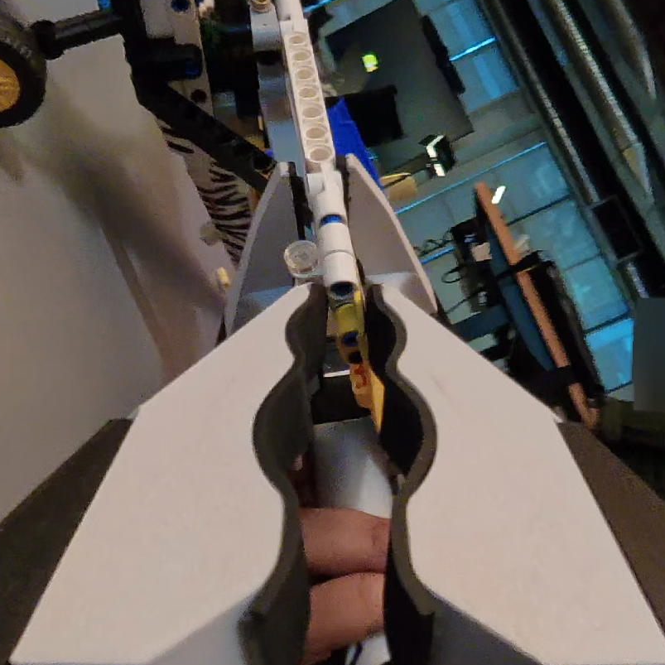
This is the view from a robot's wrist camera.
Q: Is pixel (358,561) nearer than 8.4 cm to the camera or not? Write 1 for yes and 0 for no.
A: 0
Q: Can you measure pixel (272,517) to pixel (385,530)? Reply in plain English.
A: approx 12.7 cm
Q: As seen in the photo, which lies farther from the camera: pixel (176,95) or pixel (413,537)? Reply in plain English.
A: That would be pixel (176,95).
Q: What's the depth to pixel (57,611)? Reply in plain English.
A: It's 6.9 cm away.
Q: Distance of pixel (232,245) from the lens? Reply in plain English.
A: Approximately 29.6 cm.
